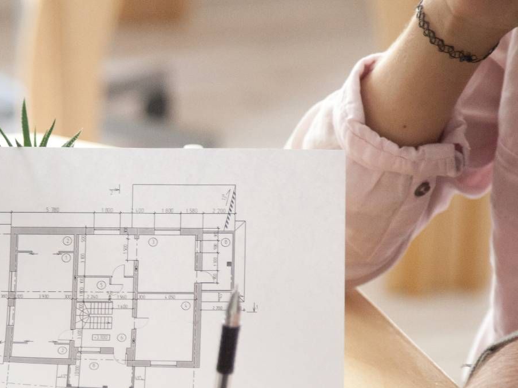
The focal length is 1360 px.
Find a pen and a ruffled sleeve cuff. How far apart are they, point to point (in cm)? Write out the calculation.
Pen: at (226, 358), depth ≈ 81.0 cm
Ruffled sleeve cuff: at (389, 150), depth ≈ 104.6 cm
Offset across the image ≈ 20.7 cm
Depth offset = 104.6 − 81.0 = 23.6 cm
Straight-line distance = √(offset across the image² + depth offset²) = √(20.7² + 23.6²) = 31.4 cm
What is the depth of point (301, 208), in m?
0.898
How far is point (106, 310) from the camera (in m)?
0.912
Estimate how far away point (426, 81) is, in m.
1.030
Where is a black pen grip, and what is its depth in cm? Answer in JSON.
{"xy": [227, 350], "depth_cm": 80.7}
